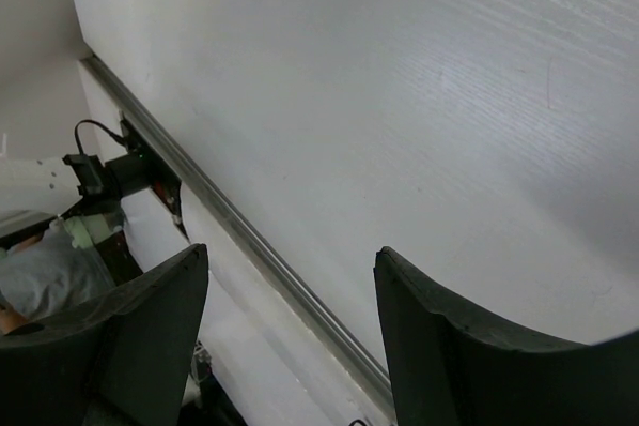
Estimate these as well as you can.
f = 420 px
fingertips—the metal rail at (359, 361) distance (inches)? Just the number.
12.0

